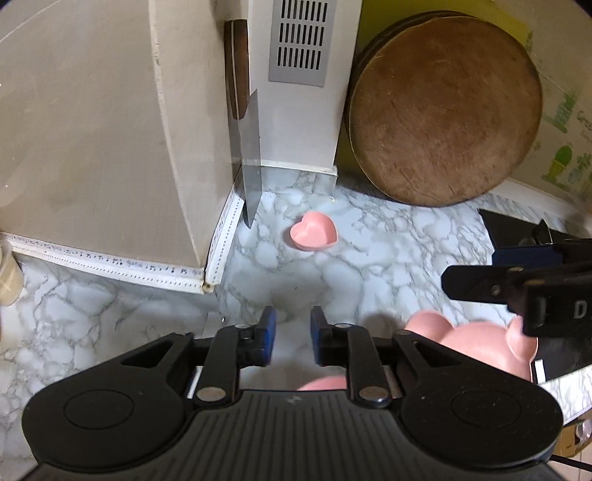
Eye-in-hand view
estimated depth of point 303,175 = 46.4 centimeters
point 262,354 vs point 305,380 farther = point 305,380
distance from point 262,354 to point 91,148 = 20.8 centimeters
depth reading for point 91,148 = 17.1 centimeters
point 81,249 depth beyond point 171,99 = 13.1 centimeters
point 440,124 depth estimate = 35.9 centimeters
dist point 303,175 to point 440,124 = 24.7 centimeters
